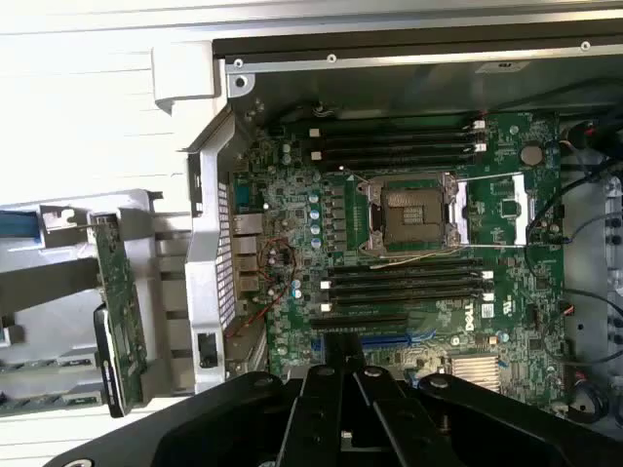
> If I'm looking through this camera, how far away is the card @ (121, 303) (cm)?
Looks like 32.6 cm.
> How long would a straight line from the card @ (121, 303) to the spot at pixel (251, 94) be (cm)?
Close to 21.9 cm.
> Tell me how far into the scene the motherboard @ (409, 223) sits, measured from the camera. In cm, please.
That's 36.1 cm.
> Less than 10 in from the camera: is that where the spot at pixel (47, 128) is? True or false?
false
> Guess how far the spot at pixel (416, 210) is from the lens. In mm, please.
I'd say 360 mm.
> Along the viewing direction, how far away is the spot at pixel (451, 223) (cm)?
35.9 cm, roughly.
